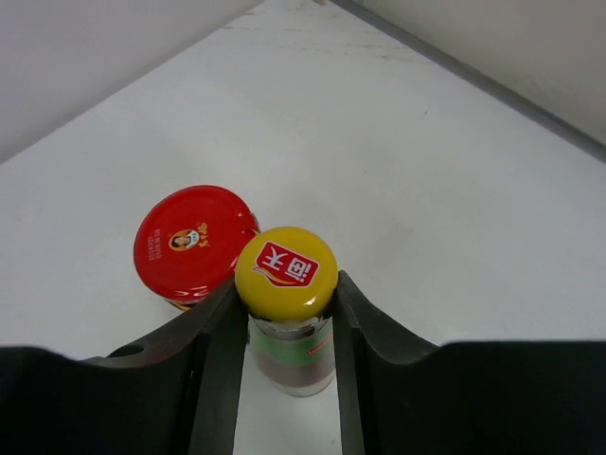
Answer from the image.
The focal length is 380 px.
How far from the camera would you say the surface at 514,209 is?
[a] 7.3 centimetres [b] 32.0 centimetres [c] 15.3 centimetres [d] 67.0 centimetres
b
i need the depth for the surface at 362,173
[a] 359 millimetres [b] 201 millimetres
a
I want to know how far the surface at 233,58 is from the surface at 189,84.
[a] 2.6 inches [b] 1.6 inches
a
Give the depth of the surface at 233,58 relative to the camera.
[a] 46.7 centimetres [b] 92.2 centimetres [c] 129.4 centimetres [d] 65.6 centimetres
a
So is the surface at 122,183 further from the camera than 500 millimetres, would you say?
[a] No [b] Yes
a
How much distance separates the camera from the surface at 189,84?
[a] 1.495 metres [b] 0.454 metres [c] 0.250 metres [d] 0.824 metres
b
